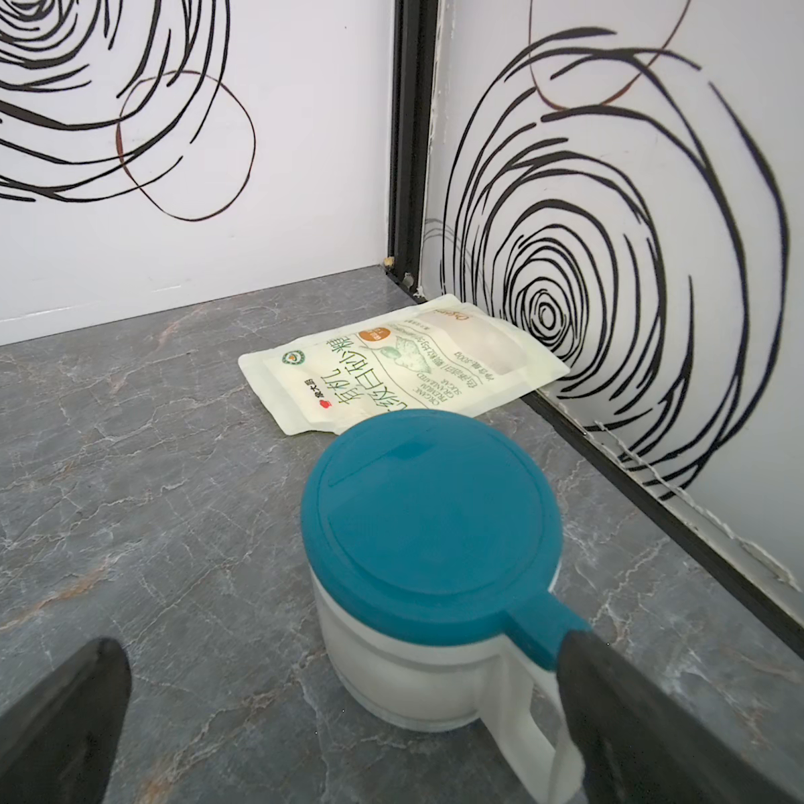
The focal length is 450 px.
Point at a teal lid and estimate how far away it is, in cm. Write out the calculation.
Location: (429, 504)
Edge pixels: (302, 504), (560, 552)
Size in pixels = √((560 - 302)² + (552 - 504)²) = 262 px
True size ≈ 8.1 cm
Depth = focal length × true size / size in pixels = 450 × 8.1 / 262 = 13.9 cm
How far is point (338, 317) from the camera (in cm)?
41.4
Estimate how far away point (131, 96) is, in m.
0.384
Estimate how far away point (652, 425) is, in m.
0.297
